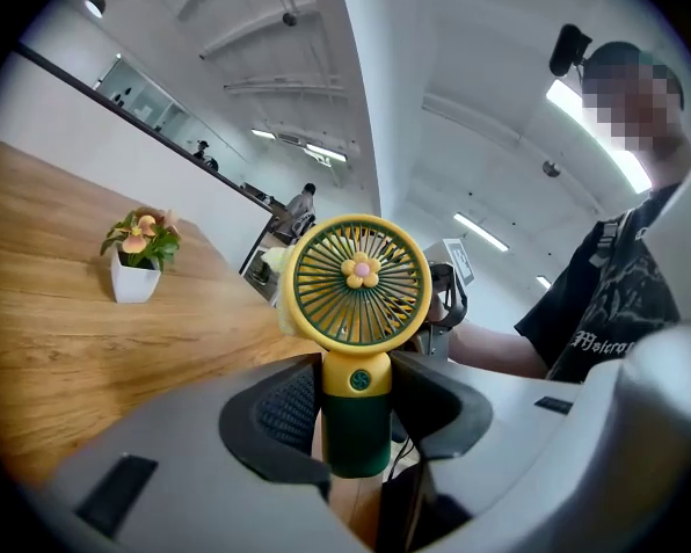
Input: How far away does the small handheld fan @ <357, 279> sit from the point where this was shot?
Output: Roughly 3.4 inches.
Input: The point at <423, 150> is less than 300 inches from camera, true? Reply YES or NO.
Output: YES.
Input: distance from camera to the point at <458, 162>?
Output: Somewhere near 94.3 inches.
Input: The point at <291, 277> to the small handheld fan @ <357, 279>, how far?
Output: Looks like 1.3 inches.
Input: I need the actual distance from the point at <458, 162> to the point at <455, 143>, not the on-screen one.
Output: I'd say 16.0 inches.
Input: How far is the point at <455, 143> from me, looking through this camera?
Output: About 82.4 inches.
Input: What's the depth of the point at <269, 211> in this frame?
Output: The camera is 40.5 inches from the point at <269, 211>.
